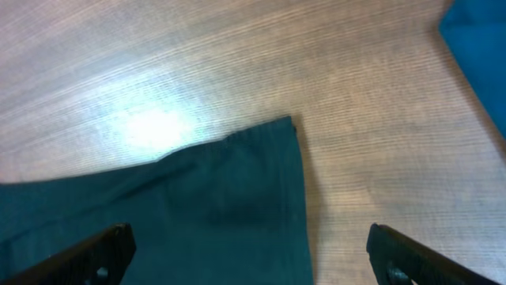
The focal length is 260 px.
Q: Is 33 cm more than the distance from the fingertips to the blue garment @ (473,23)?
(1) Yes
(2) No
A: 1
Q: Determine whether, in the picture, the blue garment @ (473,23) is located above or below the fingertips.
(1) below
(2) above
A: 2
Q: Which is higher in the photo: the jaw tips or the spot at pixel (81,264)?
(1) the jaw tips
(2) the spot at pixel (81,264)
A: 1
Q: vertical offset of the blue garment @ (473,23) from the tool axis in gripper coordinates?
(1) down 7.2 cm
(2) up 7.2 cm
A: 2
